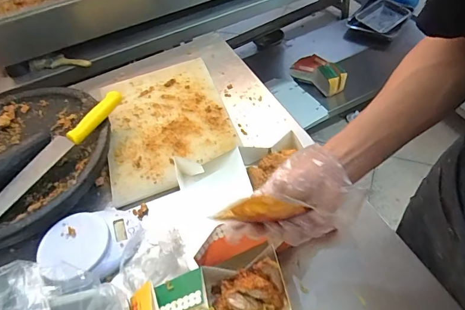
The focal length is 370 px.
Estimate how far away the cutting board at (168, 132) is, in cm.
77.5
